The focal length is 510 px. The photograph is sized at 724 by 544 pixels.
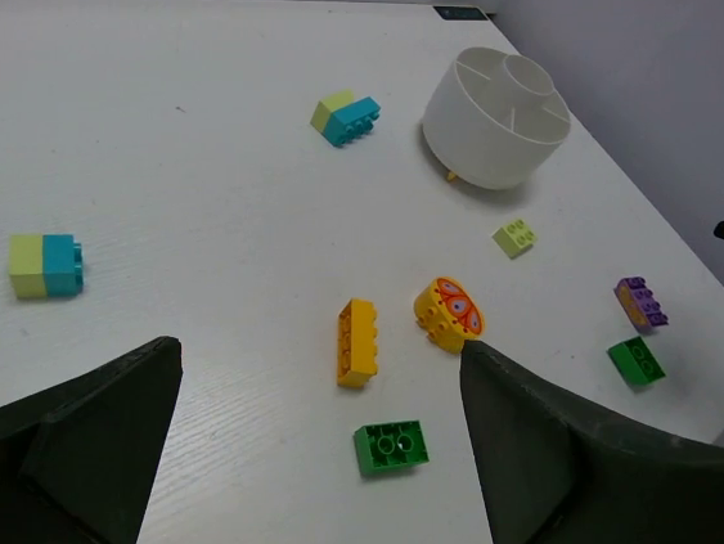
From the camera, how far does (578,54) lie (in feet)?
2.717

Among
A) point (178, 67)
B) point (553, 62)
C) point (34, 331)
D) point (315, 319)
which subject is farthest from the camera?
point (553, 62)

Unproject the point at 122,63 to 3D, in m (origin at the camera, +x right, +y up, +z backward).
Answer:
(-0.235, 0.205, -0.489)

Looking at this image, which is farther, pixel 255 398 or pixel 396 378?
pixel 396 378

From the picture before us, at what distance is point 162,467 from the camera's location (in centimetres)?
31.6

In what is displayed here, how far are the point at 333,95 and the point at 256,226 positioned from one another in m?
0.184

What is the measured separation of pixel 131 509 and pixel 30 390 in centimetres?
25.5

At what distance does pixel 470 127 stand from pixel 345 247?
0.615ft

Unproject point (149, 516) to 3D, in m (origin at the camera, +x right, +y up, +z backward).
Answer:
(-0.132, -0.152, -0.299)

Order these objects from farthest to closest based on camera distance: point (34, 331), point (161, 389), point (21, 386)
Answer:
1. point (34, 331)
2. point (21, 386)
3. point (161, 389)

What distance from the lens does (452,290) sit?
458 millimetres

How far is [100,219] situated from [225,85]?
0.216m

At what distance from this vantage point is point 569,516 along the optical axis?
3.12 inches

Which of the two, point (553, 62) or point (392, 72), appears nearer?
point (392, 72)

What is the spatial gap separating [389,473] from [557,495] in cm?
31.3

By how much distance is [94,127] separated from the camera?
436 mm

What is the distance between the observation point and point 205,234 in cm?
42.3

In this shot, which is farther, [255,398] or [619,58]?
[619,58]

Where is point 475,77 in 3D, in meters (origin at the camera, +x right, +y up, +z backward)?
(0.125, 0.216, -0.575)

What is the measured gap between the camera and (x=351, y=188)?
20.53 inches

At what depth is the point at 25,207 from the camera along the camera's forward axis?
372mm

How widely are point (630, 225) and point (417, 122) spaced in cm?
32.1

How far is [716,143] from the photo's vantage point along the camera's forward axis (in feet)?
2.346
